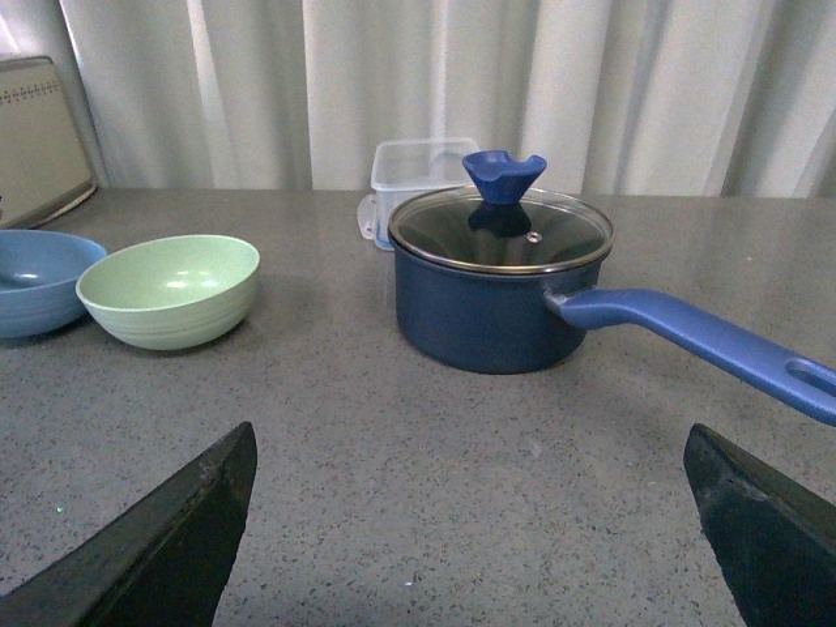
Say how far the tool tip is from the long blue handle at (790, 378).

205 millimetres

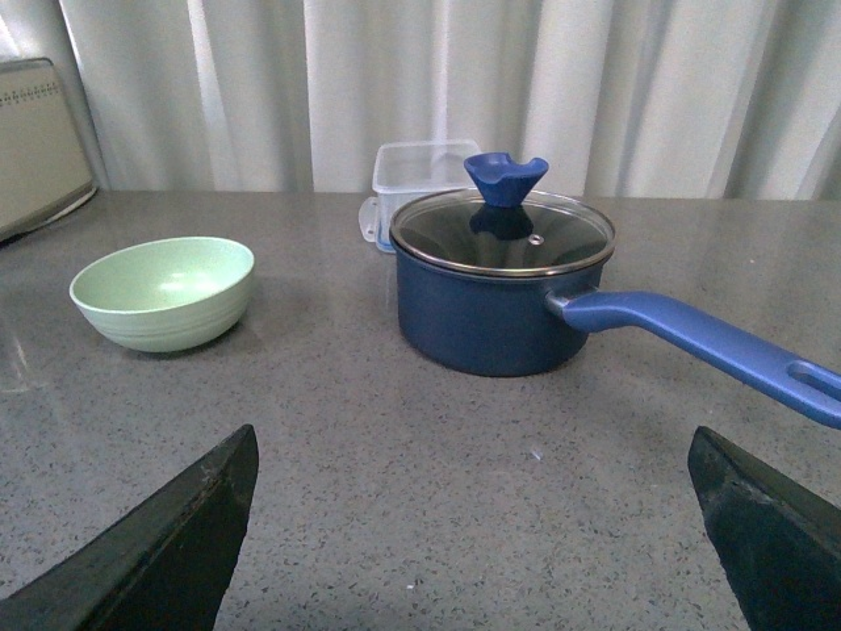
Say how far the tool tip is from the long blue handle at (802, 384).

206 millimetres

